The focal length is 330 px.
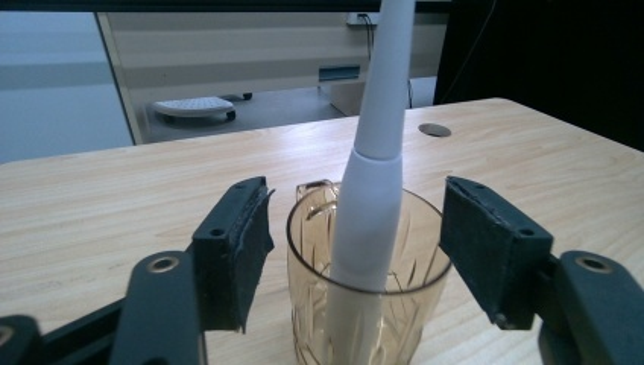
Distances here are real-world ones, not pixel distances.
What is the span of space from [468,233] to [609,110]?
4.266 feet

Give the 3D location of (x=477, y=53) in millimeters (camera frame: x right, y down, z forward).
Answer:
(635, -526, 1340)

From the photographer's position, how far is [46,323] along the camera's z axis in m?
0.210

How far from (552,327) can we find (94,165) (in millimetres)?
428

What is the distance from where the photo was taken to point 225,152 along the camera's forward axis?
0.405 m

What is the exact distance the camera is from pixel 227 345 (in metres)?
0.205

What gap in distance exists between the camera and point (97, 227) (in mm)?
285

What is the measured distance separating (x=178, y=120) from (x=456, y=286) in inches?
68.40

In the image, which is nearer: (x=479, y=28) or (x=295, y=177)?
(x=295, y=177)

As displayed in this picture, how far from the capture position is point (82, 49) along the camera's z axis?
101.0cm

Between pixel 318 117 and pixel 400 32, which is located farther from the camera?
pixel 318 117

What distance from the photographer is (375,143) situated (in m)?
0.121

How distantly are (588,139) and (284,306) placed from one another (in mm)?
541

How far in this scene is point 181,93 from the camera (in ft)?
4.043

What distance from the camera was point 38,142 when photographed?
107.8 cm

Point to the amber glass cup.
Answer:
[365,297]

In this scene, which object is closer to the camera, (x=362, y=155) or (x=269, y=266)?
(x=362, y=155)

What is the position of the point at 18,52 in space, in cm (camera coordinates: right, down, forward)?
(-87.9, -37.7, 95.1)
